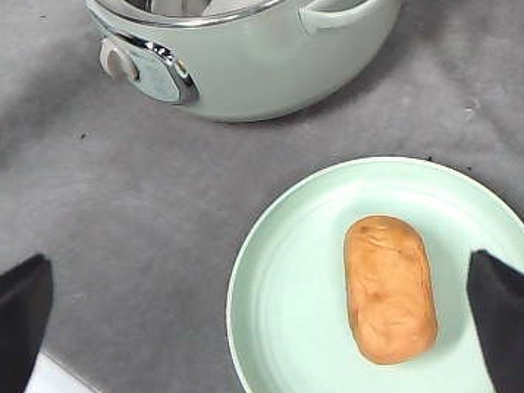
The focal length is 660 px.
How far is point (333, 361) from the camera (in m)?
0.42
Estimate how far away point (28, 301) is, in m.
0.11
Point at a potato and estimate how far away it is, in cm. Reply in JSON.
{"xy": [389, 299], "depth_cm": 38.7}
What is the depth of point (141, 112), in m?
0.58
